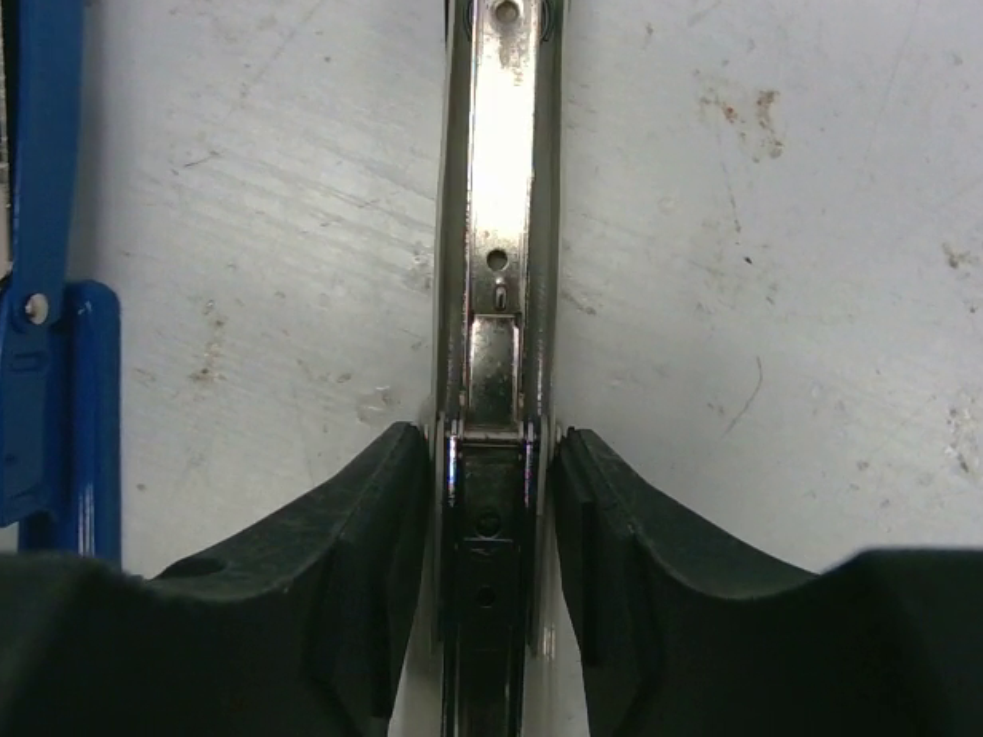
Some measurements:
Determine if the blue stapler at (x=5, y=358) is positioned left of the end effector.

yes

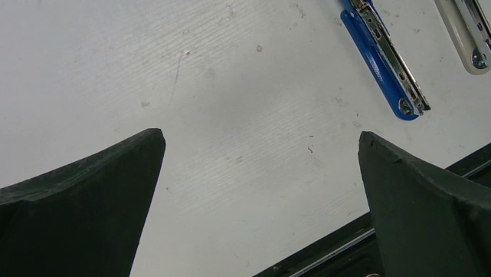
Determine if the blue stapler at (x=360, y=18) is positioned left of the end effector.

no

